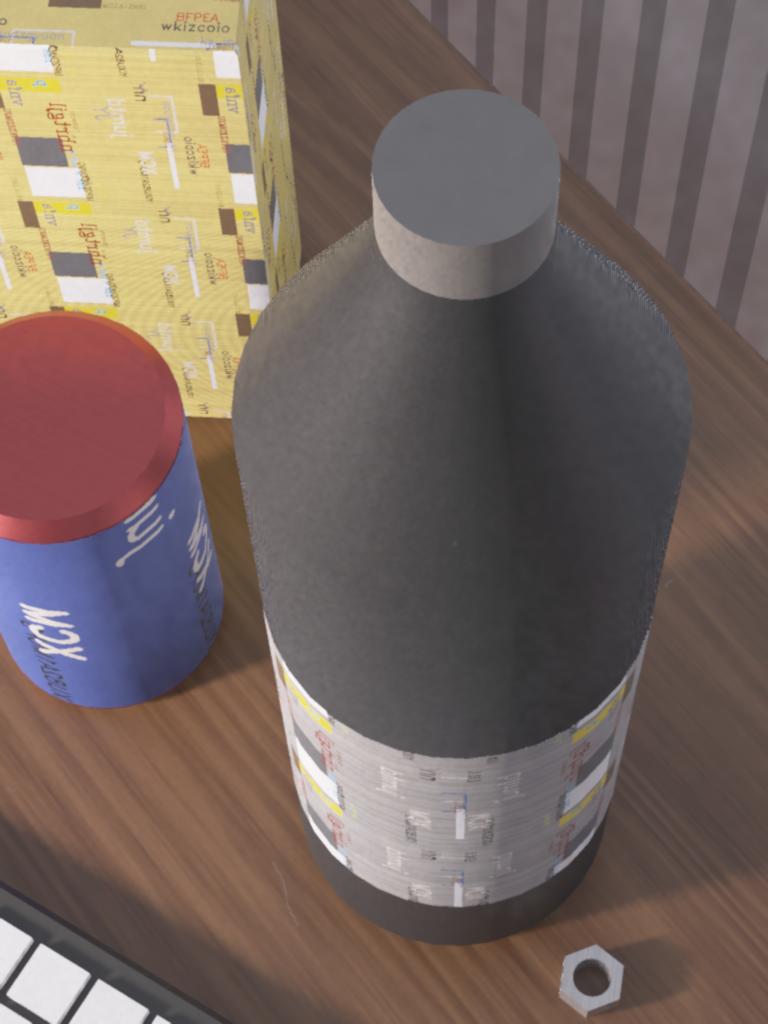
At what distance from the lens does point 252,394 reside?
0.410 m

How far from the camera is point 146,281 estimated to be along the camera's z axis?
0.611 m

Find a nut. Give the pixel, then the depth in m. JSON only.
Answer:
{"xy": [599, 962], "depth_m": 0.598}

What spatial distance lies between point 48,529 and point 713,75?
34.3 centimetres

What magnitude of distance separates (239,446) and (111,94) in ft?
0.510

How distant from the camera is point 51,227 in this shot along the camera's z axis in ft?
1.933

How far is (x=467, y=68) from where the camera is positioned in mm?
739

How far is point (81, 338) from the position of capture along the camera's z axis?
0.554 m

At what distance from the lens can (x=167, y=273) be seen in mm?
607

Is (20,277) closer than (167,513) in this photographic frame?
No

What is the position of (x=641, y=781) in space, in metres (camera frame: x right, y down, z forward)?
(0.074, 0.077, 0.627)

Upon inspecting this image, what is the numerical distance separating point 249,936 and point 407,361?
28.4cm

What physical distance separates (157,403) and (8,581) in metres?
0.062

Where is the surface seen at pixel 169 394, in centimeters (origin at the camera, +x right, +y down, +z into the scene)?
(-5.4, -2.9, 54.8)

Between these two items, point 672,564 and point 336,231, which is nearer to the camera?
point 672,564

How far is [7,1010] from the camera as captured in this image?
58.6 centimetres

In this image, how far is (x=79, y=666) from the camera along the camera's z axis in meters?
0.607

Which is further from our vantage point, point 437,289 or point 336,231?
point 336,231
